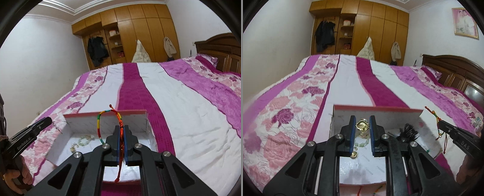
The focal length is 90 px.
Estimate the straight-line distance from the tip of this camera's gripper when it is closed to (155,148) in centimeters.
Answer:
9.5

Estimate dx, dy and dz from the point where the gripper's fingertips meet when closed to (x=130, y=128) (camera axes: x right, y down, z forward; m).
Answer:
(0.028, 0.033, 0.136)

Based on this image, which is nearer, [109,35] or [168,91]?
[168,91]

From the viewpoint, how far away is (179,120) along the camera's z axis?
0.849 ft

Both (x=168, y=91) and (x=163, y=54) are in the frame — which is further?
(x=163, y=54)

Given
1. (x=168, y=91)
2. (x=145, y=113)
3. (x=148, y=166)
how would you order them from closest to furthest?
1. (x=148, y=166)
2. (x=145, y=113)
3. (x=168, y=91)

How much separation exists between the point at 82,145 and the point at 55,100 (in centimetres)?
188.5

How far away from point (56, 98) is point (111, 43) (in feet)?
7.66

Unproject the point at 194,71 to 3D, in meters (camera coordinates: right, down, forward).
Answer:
(0.839, -0.370, 0.748)

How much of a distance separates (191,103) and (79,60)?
3051 mm

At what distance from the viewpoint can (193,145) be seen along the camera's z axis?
16.4cm

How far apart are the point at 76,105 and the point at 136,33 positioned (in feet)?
7.91

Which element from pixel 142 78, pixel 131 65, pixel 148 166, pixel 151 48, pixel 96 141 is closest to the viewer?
pixel 148 166

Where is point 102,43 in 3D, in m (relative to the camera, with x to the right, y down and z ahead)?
(-0.583, -2.007, 2.498)

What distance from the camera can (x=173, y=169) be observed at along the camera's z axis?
0.150 ft

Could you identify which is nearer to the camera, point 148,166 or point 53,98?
point 148,166

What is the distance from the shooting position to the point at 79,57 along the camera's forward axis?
96.80 inches

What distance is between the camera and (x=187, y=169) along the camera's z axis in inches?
1.65

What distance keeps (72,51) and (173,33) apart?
2967mm

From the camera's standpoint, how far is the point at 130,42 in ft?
6.68

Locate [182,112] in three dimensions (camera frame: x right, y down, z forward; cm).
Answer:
(23.3, 2.8, 28.9)

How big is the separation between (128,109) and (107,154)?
1.052 feet

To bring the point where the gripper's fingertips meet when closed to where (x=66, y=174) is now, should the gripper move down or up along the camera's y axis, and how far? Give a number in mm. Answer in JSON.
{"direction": "down", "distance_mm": 19}

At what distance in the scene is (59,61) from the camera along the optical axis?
1688 millimetres

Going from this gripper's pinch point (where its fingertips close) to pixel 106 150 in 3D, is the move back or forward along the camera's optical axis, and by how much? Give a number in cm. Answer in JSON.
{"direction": "back", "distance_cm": 5.7}

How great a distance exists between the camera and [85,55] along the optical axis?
2818mm

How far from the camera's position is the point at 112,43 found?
8.240 ft
